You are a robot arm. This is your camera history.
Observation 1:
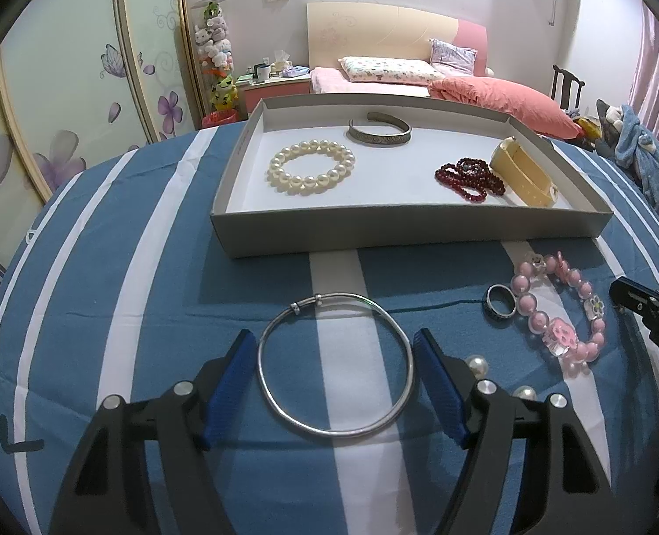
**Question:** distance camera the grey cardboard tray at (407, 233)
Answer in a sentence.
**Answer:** The depth is 14.8 centimetres.

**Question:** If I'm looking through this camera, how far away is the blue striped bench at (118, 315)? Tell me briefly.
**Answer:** Estimated at 13.0 centimetres.

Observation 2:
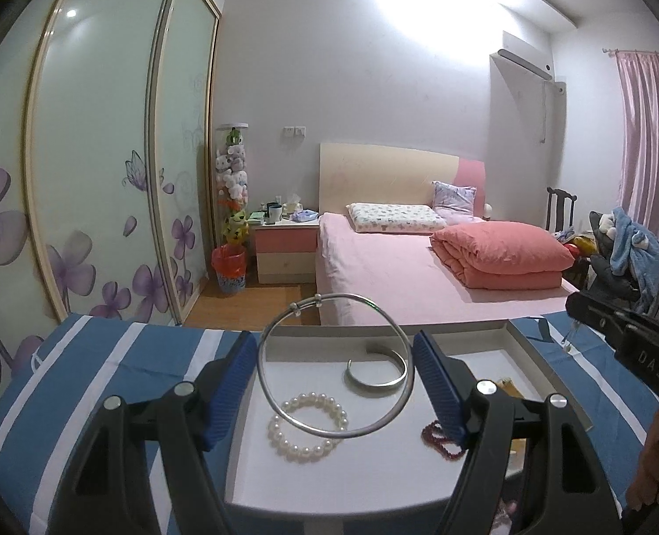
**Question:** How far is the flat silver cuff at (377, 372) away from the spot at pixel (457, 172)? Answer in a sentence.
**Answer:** It's about 223.0 centimetres.

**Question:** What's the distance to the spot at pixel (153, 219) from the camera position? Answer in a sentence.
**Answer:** It's 118.1 centimetres away.

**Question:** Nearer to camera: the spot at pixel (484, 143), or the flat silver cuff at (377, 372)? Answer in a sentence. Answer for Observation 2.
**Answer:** The flat silver cuff at (377, 372) is nearer.

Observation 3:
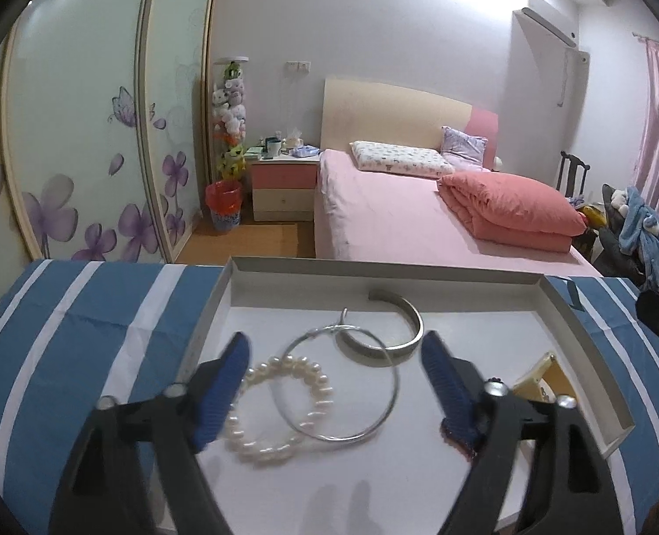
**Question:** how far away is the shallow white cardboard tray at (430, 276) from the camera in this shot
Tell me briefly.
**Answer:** Close to 23.0 centimetres.

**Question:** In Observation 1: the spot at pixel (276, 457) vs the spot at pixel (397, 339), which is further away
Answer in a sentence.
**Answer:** The spot at pixel (397, 339) sits farther back.

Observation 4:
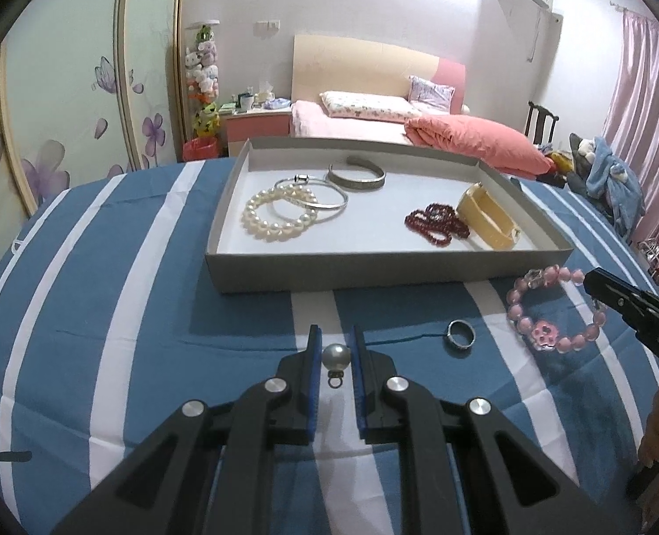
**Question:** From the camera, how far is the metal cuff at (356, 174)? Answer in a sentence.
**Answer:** I'd estimate 30.1 centimetres.

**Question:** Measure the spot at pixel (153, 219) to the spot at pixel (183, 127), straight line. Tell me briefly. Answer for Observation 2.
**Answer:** About 67.9 centimetres, straight-line.

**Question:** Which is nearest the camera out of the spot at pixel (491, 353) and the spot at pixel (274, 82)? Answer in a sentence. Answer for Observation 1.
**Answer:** The spot at pixel (491, 353) sits closer.

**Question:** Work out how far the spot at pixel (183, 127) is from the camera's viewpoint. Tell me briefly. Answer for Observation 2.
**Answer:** 138.4 centimetres or so.

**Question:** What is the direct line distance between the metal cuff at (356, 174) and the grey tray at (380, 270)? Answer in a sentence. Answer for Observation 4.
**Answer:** It's about 17.3 centimetres.

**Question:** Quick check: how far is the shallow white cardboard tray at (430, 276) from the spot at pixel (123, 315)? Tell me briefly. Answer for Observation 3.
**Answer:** roughly 28.4 centimetres

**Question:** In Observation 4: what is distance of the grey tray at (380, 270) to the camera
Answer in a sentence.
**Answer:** The depth is 16.8 centimetres.

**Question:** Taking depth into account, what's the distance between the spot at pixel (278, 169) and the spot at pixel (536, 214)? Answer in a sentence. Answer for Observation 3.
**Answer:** My estimate is 150.2 centimetres.

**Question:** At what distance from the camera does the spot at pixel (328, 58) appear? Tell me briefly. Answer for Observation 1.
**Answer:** Around 153.0 centimetres.

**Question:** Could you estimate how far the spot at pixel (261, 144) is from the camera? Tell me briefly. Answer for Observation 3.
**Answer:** About 183.5 centimetres from the camera.

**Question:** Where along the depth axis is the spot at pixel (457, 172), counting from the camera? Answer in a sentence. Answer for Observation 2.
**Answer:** The spot at pixel (457, 172) sits about 202.2 centimetres away.

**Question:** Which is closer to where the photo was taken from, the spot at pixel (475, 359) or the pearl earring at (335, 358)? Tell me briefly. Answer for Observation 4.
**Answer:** The pearl earring at (335, 358), I think.

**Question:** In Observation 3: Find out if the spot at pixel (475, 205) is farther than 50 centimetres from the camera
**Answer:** yes

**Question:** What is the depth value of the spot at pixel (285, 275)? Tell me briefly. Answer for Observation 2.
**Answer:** 196.5 centimetres or so.

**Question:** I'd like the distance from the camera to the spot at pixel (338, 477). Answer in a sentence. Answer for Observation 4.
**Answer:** It's roughly 9.7 centimetres from the lens.

